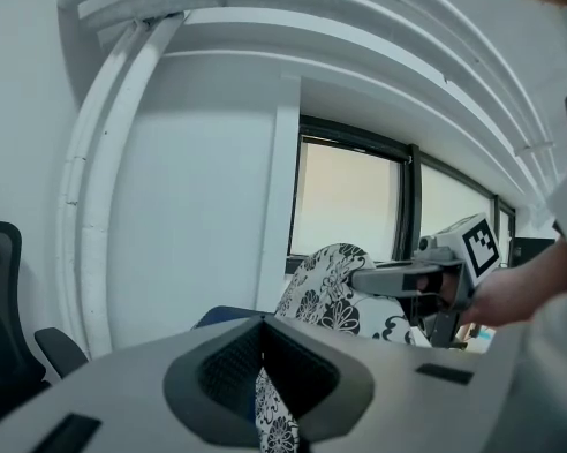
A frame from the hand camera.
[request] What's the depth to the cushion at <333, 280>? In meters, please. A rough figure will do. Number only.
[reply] 0.23
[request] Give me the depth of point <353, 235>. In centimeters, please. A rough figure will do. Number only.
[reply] 109
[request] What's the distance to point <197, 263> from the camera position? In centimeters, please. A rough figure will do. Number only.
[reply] 61
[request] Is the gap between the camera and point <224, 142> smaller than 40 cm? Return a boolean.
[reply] false
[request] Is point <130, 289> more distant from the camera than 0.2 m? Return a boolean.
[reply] true
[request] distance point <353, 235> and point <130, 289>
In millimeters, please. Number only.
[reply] 1244
